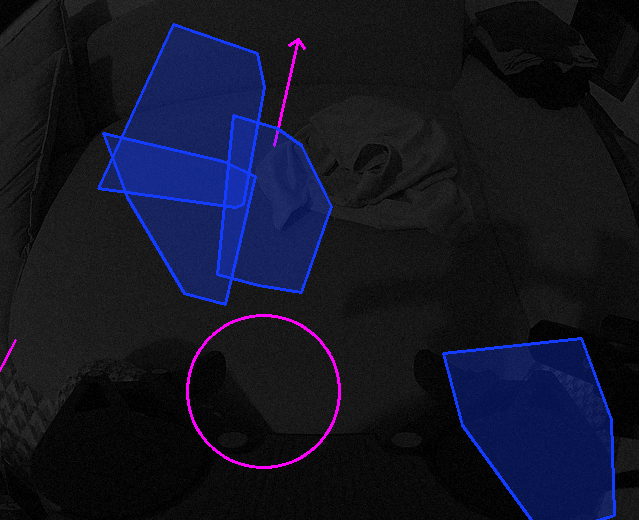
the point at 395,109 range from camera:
366 mm
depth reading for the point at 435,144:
342 mm
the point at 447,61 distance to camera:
458 mm
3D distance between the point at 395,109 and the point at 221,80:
416 mm
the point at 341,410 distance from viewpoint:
269 mm
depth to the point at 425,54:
453 mm
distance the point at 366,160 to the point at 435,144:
96 mm
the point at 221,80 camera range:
524 mm
